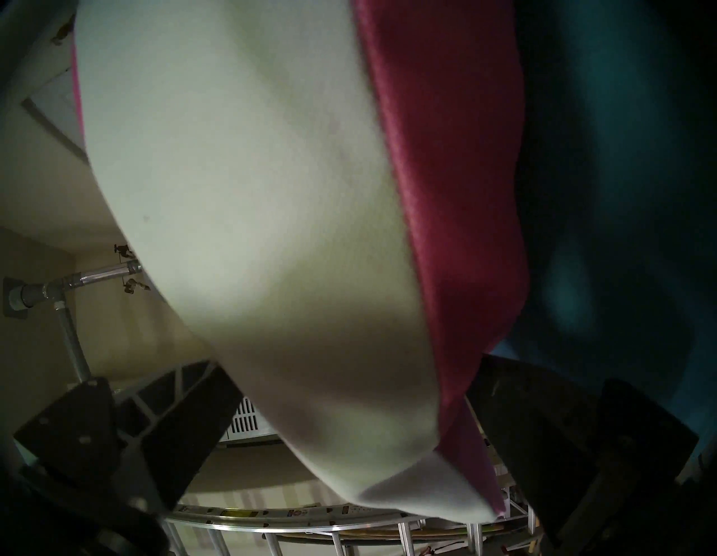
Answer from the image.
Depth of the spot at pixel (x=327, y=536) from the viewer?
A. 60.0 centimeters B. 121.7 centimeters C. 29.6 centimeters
B
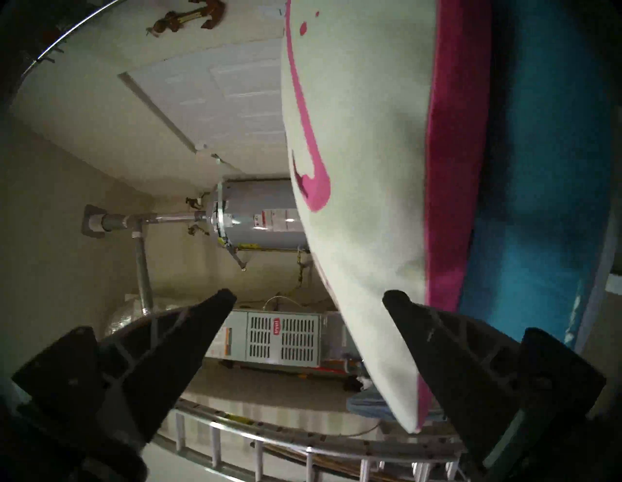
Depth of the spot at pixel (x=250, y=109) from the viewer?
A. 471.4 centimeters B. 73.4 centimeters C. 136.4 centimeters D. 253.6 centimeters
C
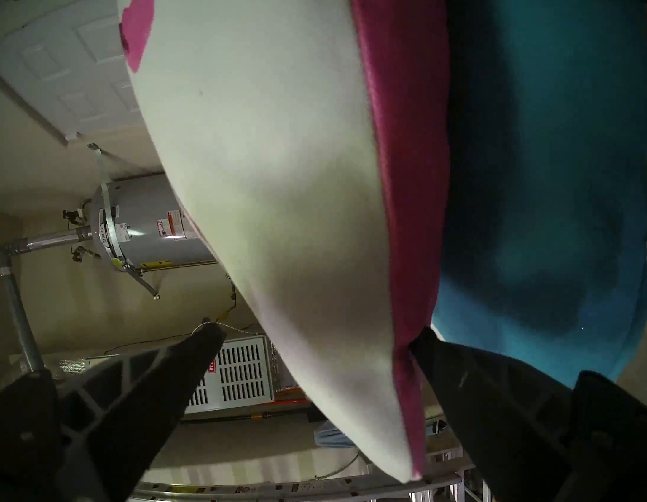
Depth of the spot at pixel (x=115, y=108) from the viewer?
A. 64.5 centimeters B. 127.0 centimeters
B
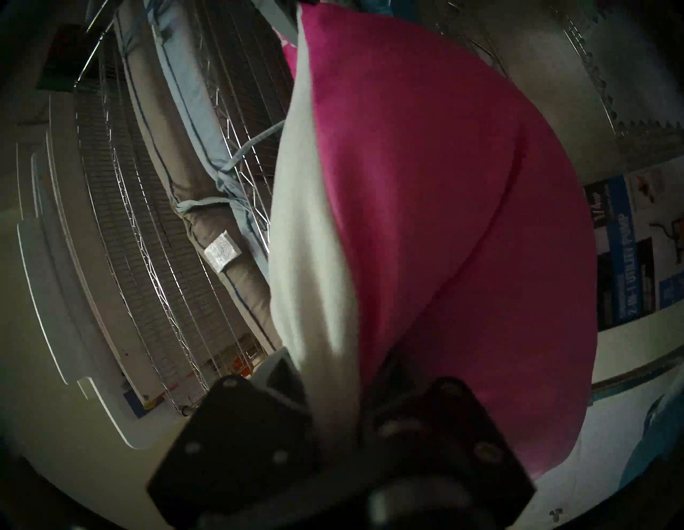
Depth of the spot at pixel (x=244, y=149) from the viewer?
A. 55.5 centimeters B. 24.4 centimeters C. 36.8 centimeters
C
